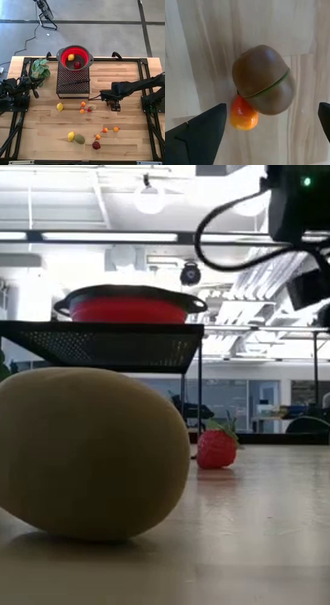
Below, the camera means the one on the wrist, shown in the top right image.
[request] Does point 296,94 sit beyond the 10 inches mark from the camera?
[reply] No.
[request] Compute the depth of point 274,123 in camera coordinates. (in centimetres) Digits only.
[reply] 19
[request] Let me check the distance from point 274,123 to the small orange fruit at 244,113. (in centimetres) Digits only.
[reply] 6
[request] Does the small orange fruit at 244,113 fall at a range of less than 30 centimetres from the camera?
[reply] Yes.
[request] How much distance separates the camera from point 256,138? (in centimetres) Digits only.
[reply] 20
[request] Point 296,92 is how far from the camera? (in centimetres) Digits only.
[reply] 18
